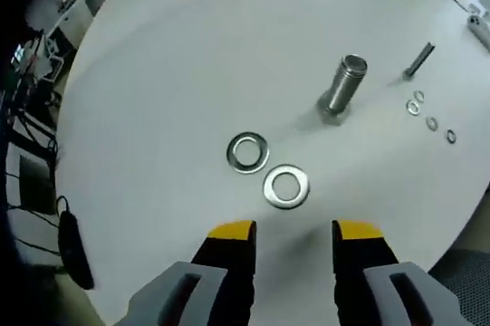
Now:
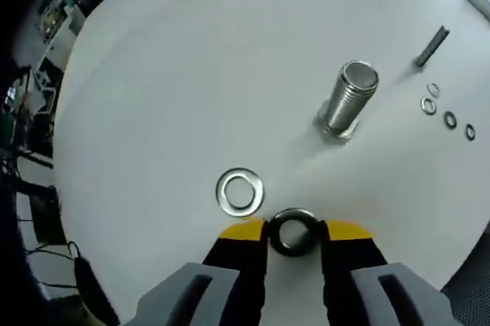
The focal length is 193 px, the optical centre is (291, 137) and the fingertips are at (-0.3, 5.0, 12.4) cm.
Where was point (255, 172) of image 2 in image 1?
[263, 137]
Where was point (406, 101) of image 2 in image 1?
[394, 102]
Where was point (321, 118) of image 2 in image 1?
[323, 100]
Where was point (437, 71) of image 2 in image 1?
[425, 81]
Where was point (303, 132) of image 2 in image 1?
[306, 112]
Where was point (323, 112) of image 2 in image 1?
[325, 96]
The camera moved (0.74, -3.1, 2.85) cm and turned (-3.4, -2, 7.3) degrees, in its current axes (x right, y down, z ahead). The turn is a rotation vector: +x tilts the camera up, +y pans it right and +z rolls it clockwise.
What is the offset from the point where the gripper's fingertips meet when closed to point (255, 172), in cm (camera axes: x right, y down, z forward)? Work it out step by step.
Match in image 1: (263, 137)
Lens distortion: small
Corrected for the turn = (263, 137) rotated by (3.4, 2, -7.3) degrees = (269, 129)
Shift in y = 129 − 172 = -43 px
Pixels from centre = 129 − 137 = -8 px
Depth = (focal length × move down − pixels from centre × move ahead) ÷ shift = (193 × (-3.1) − (-8) × 2.85) ÷ (-43) = (-598.3 − (-22.8)) ÷ (-43) = -575.5 ÷ (-43) = 13.4 cm
Right of the camera = (x − centre x) × depth ÷ focal length = (255 − 291) × 13.4 ÷ 193 = -2.5 cm
Down from the camera = (y − centre y) × depth ÷ focal length = (172 − 137) × 13.4 ÷ 193 = 2.4 cm
Offset = (right, down, depth) − fingertips = (-2.5, 2.4, 13.4) − (-0.3, 5.0, 12.4) = (-2.2, -2.6, 1.0) cm
If I closed now, would that point be between the fingertips? no
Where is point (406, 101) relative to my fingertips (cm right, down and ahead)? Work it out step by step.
Match in image 1: (394, 102)
Lens distortion: too large to triangulate
Estimated depth ≈ 14.8 cm
Right of the camera ≈ 10.3 cm
Down from the camera ≈ -3.2 cm
Offset = (right, down, depth) − fingertips = (10.3, -3.2, 14.8) − (-0.3, 5.0, 12.4) = (10.6, -8.2, 2.4) cm
If I closed now, would that point be between the fingertips? no
